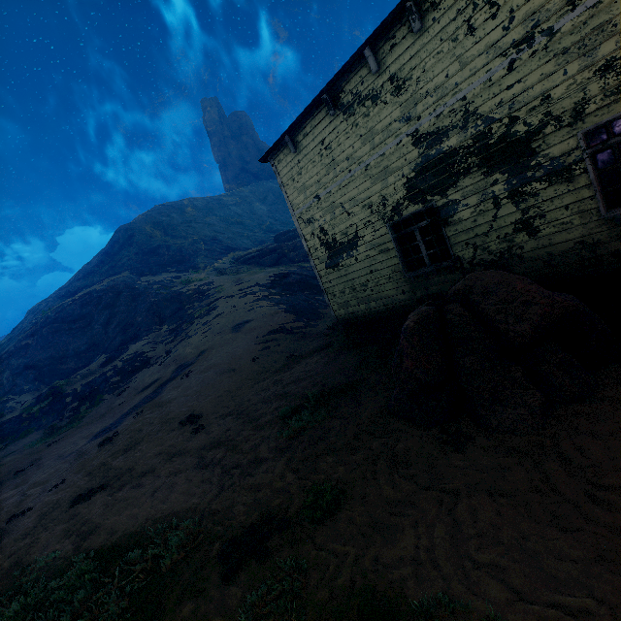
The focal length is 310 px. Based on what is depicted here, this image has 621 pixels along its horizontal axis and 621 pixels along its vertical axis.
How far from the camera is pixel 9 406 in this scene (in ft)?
79.3

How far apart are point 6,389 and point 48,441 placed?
612 inches

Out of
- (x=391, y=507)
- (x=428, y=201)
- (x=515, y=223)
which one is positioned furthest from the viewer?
(x=428, y=201)

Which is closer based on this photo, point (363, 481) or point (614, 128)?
point (363, 481)

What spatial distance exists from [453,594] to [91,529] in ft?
21.3

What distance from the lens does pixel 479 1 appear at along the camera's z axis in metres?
5.49

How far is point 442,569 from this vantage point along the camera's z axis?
2.76 m

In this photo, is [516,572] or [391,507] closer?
[516,572]

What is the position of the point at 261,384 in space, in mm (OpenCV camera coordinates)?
(-1731, 2622, 10969)

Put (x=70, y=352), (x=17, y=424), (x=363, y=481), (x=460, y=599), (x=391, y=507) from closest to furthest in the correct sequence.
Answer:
(x=460, y=599) < (x=391, y=507) < (x=363, y=481) < (x=17, y=424) < (x=70, y=352)

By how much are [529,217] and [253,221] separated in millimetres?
60161

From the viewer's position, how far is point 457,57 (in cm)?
599

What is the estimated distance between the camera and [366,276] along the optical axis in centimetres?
941

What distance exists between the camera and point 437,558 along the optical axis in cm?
288

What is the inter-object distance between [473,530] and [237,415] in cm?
702

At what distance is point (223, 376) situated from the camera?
1295cm

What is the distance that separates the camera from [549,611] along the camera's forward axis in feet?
7.15

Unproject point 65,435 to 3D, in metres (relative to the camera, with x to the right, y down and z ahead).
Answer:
(-12.57, 6.40, 15.93)

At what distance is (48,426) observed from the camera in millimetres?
19641

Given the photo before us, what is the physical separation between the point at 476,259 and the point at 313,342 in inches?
337

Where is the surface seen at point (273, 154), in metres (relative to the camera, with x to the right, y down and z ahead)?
(-1.24, -5.16, 10.30)

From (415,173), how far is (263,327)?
38.7ft

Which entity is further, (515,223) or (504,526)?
(515,223)
